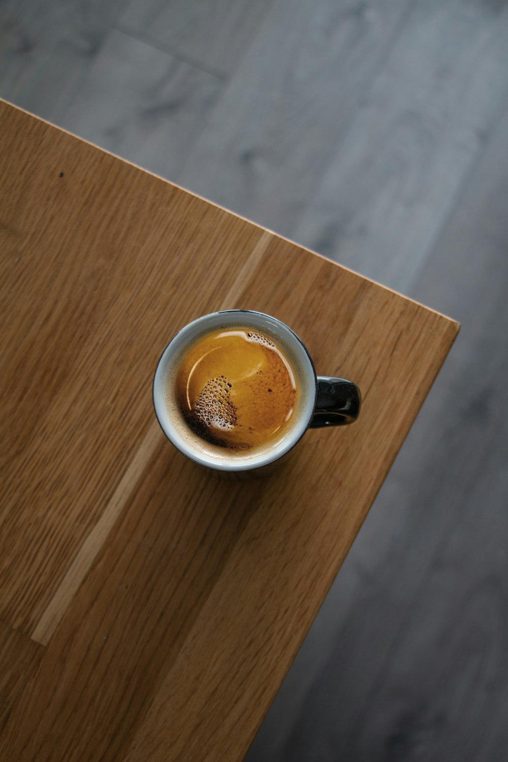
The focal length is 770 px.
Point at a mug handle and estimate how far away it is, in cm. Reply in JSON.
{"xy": [336, 402], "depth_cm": 33.0}
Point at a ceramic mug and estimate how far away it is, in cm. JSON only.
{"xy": [305, 411], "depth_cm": 32.8}
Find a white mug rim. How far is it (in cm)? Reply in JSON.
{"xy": [264, 454], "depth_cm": 33.7}
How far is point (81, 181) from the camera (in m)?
0.392
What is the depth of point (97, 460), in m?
0.379
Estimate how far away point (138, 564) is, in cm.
37.4
